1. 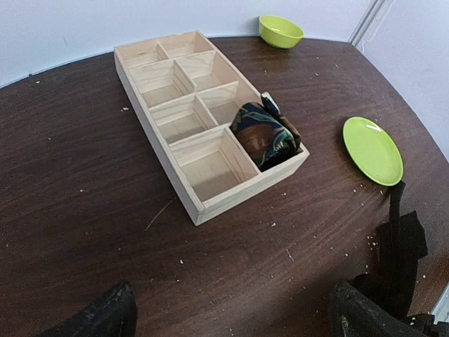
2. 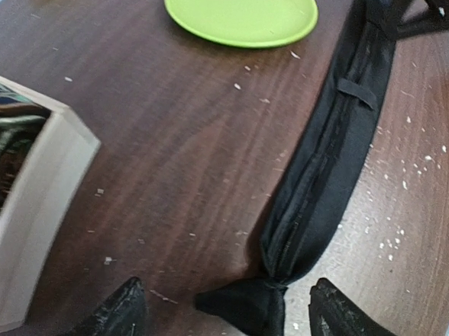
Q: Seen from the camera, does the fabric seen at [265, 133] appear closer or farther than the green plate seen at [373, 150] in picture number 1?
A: Closer.
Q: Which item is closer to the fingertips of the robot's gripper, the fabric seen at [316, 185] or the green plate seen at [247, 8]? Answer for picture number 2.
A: The fabric.
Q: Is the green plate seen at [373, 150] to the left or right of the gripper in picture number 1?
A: Right.
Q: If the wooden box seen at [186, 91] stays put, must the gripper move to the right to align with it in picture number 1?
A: No.
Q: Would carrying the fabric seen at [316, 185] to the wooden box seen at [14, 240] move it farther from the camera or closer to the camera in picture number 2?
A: Closer.
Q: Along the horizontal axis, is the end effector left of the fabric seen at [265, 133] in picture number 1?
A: Yes.
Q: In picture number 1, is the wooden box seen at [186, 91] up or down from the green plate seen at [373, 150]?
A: Up.
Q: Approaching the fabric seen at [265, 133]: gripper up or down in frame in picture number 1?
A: Up.
